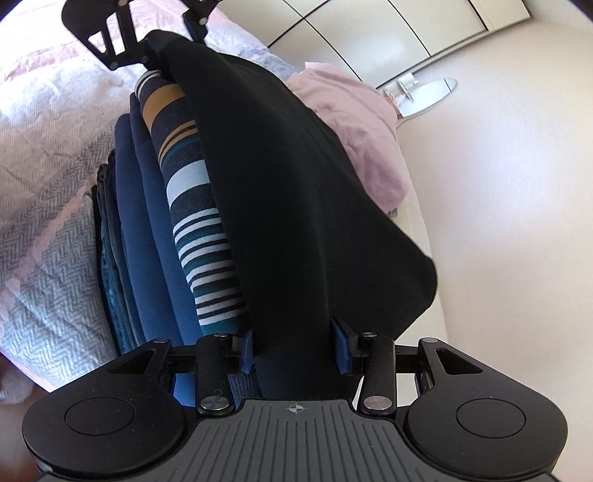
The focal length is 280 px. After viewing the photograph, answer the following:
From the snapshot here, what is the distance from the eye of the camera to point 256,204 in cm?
12.1

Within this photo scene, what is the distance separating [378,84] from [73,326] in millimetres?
2163

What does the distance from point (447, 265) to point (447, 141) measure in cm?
62.3

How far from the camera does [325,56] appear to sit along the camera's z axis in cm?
163.2

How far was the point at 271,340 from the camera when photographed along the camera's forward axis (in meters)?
0.12

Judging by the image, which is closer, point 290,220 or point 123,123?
point 290,220

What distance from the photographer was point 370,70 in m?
1.64

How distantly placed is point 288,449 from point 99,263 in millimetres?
347

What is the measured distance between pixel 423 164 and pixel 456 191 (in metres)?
0.24

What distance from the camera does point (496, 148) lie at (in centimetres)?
77.8

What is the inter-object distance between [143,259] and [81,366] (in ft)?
0.51

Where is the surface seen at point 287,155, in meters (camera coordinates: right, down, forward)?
(-0.006, -0.050, 0.129)

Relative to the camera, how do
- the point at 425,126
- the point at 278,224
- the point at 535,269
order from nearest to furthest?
the point at 278,224 < the point at 535,269 < the point at 425,126

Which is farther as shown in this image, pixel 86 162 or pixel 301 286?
pixel 86 162

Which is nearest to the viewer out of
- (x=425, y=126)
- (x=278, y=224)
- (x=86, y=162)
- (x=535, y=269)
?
(x=278, y=224)

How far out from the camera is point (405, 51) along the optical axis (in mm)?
1460

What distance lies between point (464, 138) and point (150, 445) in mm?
1240

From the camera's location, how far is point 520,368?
42.3cm

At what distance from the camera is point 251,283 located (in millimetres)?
119

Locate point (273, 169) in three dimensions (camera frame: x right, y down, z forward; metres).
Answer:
(-0.013, -0.041, 0.124)

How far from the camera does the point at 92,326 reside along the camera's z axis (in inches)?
9.15

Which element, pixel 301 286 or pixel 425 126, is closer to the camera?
pixel 301 286

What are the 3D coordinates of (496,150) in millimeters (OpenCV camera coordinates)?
(720, -394, 774)
